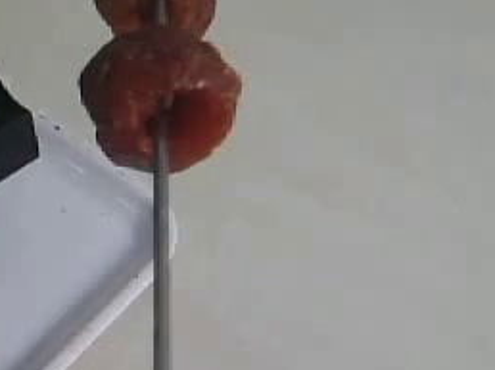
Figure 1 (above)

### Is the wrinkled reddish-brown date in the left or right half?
left

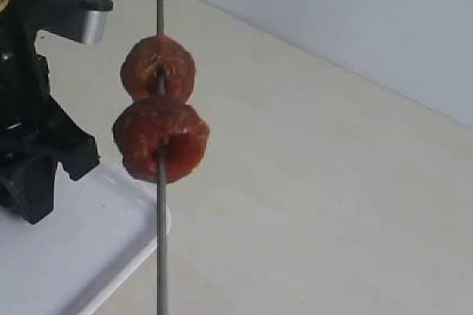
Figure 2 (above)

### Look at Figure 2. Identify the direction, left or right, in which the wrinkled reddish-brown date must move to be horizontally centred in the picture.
right

